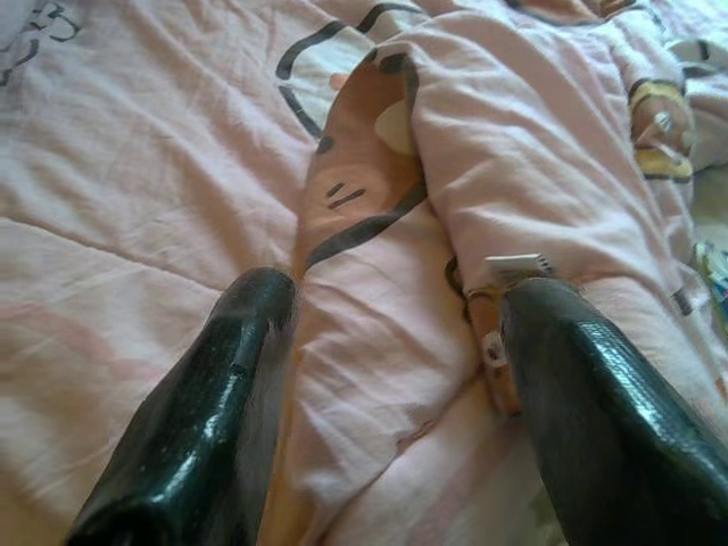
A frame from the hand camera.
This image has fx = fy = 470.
How far off is the pink fabric seen at (375, 330) from the point at (683, 332) (centimeters)? Format: JSON
Answer: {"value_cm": 11.0}
In this photo, does the pink fabric seen at (375, 330) lie less than 10 cm from the point the shot was taken from? Format: JSON
Answer: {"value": false}
Give me the difference in range between the point at (39, 184) and the point at (683, 332), the first being farther. Report lengths in centimeters. Format: JSON
Answer: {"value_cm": 5.7}
Could you check which is nearer to the camera, the point at (595, 291) or the point at (259, 218)? Format: JSON
Answer: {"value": "point at (595, 291)"}
